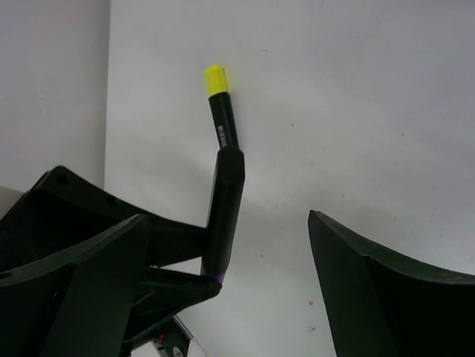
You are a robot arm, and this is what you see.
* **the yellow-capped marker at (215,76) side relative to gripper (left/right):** left
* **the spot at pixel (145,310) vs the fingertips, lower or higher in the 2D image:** lower
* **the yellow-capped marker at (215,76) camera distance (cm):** 32
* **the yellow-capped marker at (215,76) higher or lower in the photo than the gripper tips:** higher
